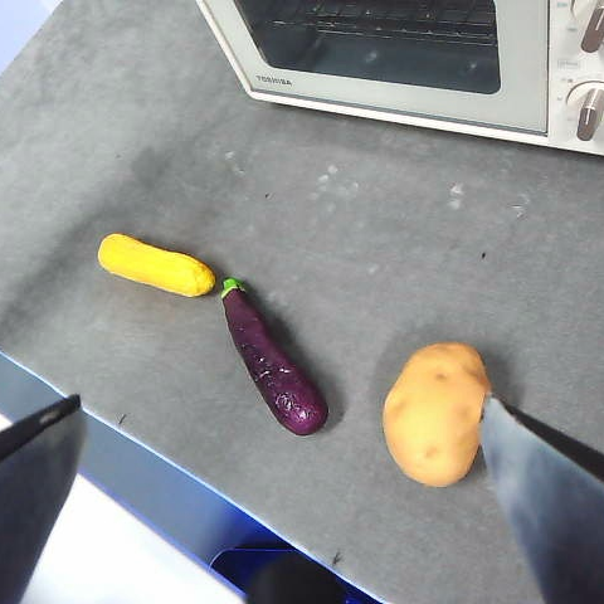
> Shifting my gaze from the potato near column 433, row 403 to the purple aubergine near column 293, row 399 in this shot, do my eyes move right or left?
Left.
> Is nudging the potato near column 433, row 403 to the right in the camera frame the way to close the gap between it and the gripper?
No.
